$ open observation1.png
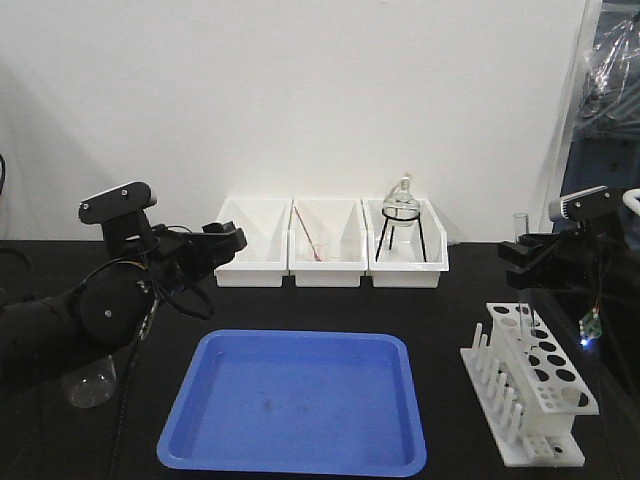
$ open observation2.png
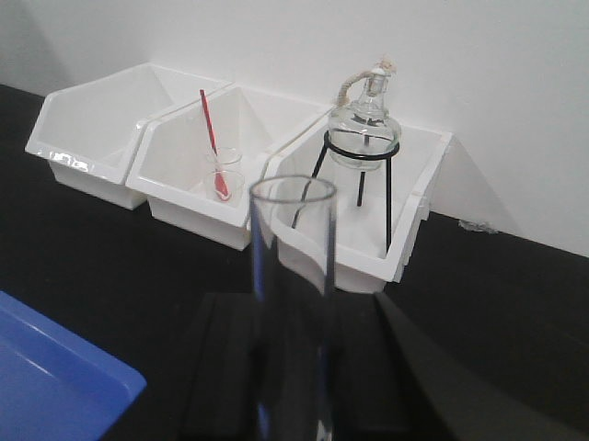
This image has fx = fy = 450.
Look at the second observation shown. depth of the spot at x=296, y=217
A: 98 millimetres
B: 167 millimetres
A
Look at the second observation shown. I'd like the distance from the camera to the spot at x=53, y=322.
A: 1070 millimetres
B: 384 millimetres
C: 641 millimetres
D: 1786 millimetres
B
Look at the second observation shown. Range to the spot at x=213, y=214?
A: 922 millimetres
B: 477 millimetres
B
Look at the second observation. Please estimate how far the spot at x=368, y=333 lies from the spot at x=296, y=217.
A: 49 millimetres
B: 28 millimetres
B
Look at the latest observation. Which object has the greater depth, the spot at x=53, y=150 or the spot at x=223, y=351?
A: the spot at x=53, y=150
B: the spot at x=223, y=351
A
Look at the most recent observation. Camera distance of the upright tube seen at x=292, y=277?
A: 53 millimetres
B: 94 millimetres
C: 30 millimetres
B
